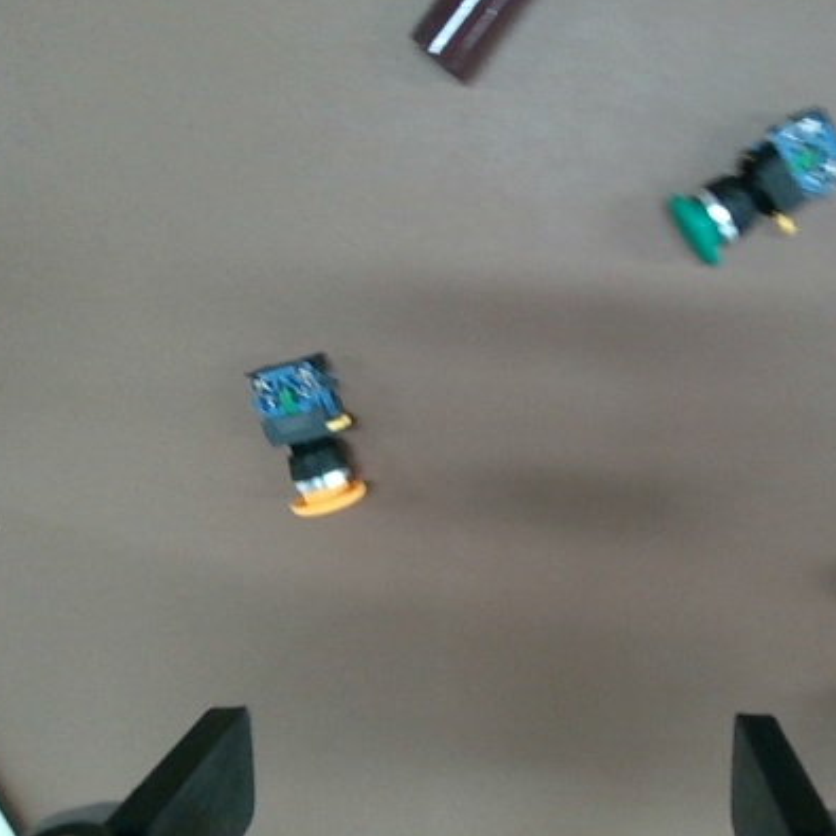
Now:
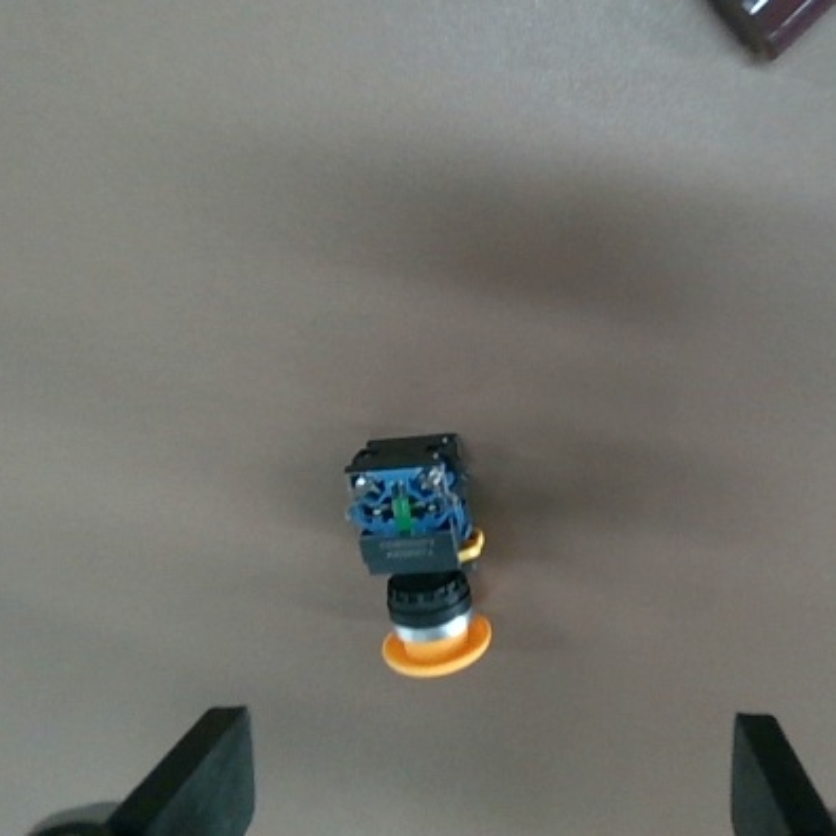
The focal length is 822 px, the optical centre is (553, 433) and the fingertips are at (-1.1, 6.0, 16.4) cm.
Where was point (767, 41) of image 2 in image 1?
[453, 68]
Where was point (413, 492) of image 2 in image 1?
[291, 384]
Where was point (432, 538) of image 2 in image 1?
[308, 415]
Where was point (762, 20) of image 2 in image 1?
[444, 57]
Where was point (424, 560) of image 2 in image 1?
[305, 430]
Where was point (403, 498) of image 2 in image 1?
[285, 390]
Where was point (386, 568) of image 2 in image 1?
[281, 440]
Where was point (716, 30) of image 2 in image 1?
[433, 68]
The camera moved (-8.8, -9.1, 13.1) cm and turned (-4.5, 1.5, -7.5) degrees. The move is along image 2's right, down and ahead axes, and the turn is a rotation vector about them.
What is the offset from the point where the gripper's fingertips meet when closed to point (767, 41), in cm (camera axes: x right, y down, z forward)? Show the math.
In image 1: (453, 68)
Lens distortion: small
Corrected for the turn = (453, 68) rotated by (4.5, -1.5, 7.5) degrees = (482, -25)
Parallax in x = 482 - 767 = -285 px
Pixels from centre = 482 - 553 = -71 px
Depth = (focal length * move right - pixels from centre * move ahead) / parallax = (822 * (-8.8) - (-71) * 13.1) / (-285) = (-7233.6 - (-930.1)) / (-285) = -6303.5 / (-285) = 22.1 cm
Right of the camera = (x - centre x) * depth / focal length = (767 - 553) * 22.1 / 822 = 5.8 cm
Down from the camera = (y - centre y) * depth / focal length = (41 - 433) * 22.1 / 822 = -10.5 cm
Offset = (right, down, depth) - fingertips = (5.8, -10.5, 22.1) - (-1.1, 6.0, 16.4) = (6.9, -16.5, 5.7) cm
If I closed now, would that point be between the fingertips? no
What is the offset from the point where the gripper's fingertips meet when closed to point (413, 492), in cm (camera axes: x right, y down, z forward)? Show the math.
In image 1: (291, 384)
Lens distortion: small
Corrected for the turn = (291, 384) rotated by (4.5, -1.5, 7.5) degrees = (278, 282)
Parallax in y = 282 - 492 = -210 px
Pixels from centre = 282 - 433 = -151 px
Depth = (focal length * move down - pixels from centre * move ahead) / parallax = (822 * (-9.1) - (-151) * 13.1) / (-210) = (-7480.2 - (-1978.1)) / (-210) = -5502.1 / (-210) = 26.2 cm
Right of the camera = (x - centre x) * depth / focal length = (413 - 553) * 26.2 / 822 = -4.5 cm
Down from the camera = (y - centre y) * depth / focal length = (492 - 433) * 26.2 / 822 = 1.9 cm
Offset = (right, down, depth) - fingertips = (-4.5, 1.9, 26.2) - (-1.1, 6.0, 16.4) = (-3.4, -4.1, 9.8) cm
If I closed now, would that point be between the fingertips? no
